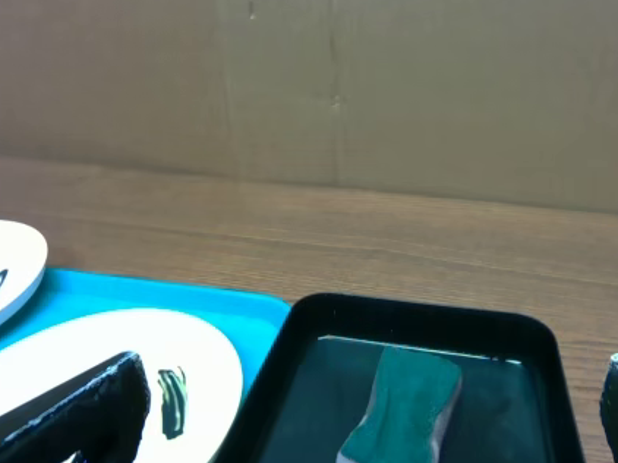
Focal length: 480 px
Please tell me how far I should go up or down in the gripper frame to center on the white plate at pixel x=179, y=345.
Down by 16.7 cm.
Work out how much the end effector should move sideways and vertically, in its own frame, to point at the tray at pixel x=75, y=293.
Left by 26.7 cm; down by 17.6 cm.
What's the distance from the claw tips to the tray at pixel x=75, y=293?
Approx. 42.3 cm.
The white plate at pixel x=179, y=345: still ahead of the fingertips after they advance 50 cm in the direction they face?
No.
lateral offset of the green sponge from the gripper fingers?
Right by 1.2 cm.
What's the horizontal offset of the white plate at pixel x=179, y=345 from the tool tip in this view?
Left by 14.3 cm.
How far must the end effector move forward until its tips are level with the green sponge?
Approx. 11.1 cm.
